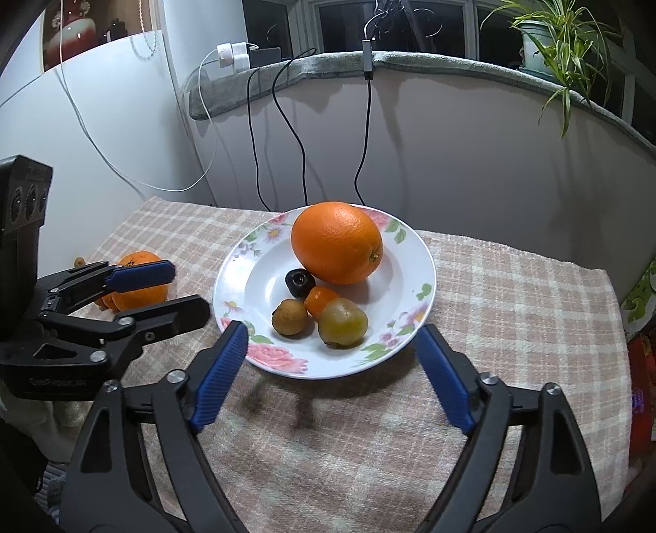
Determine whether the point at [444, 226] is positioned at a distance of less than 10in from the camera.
No
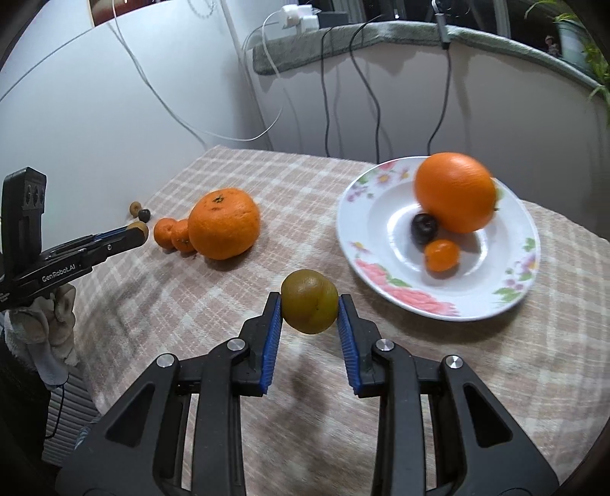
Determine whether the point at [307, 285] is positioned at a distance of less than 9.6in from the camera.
Yes
